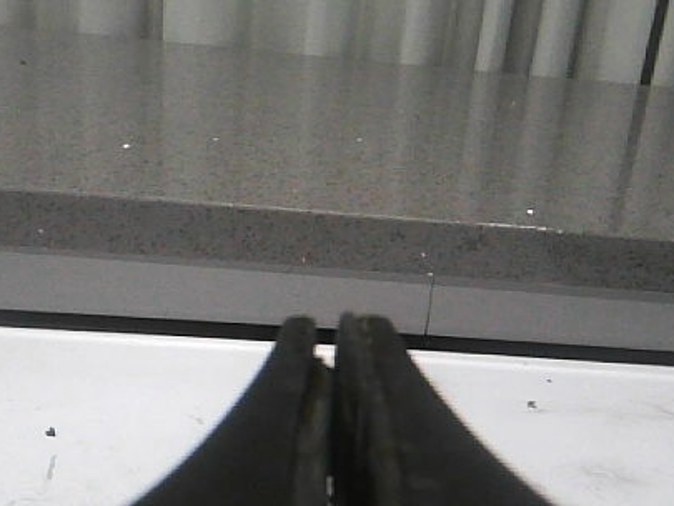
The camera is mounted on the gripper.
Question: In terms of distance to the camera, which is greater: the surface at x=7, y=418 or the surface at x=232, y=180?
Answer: The surface at x=232, y=180

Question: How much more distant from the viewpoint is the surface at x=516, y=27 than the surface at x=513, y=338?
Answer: Roughly 21.9 inches

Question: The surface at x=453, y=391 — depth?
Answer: Roughly 20.5 inches

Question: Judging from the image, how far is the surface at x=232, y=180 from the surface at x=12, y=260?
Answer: Roughly 5.9 inches

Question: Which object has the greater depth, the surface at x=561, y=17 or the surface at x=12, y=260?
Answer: The surface at x=561, y=17

